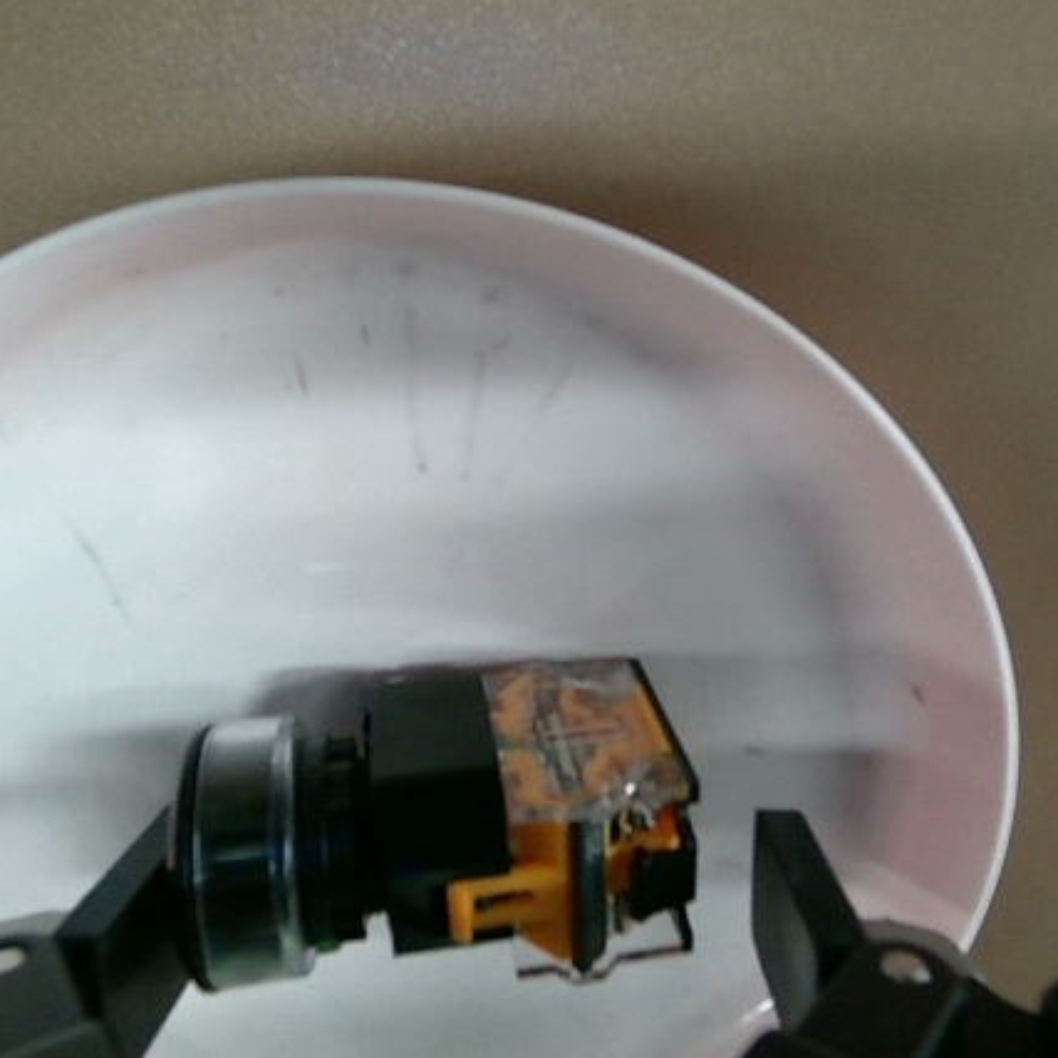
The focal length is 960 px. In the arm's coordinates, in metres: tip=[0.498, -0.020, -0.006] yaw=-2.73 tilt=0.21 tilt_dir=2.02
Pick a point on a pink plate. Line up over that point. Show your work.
Pink plate: at (380, 434)
Spot straight below the gripper: (495, 837)
Gap right in the image: about -0.014 m
Gap up in the image: about 0.073 m
Image right, in the arm's axes = (cos(yaw), sin(yaw)) = (cos(-2.73), sin(-2.73)) = (-0.916, -0.400)
Image up, in the arm's axes = (-sin(yaw), cos(yaw)) = (0.400, -0.916)
Move = gap right * image right + gap up * image up = -0.014 * (-0.916, -0.400) + 0.073 * (0.400, -0.916) = (0.042, -0.061) m
Goal = tip + move = (0.498, -0.020) + (0.042, -0.061) = (0.540, -0.081) m
Length of the move = sqrt(0.042^2 + (-0.061)^2) = 0.074 m
Lined up before moving (within 0.02 m)? 0.074 >= 0.02, so no
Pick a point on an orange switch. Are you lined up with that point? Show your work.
Orange switch: at (429, 843)
Spot straight below the gripper: (495, 837)
Gap right in the image: about -0.006 m
Gap up in the image: about 0.027 m
Image right, in the arm's axes = (cos(yaw), sin(yaw)) = (cos(-2.73), sin(-2.73)) = (-0.916, -0.400)
Image up, in the arm's axes = (-sin(yaw), cos(yaw)) = (0.400, -0.916)
Move = gap right * image right + gap up * image up = -0.006 * (-0.916, -0.400) + 0.027 * (0.400, -0.916) = (0.016, -0.022) m
Goal = tip + move = (0.498, -0.020) + (0.016, -0.022) = (0.514, -0.042) m
Length of the move = sqrt(0.016^2 + (-0.022)^2) = 0.027 m
Lined up (within 0.02 m)? 0.027 >= 0.02, so no
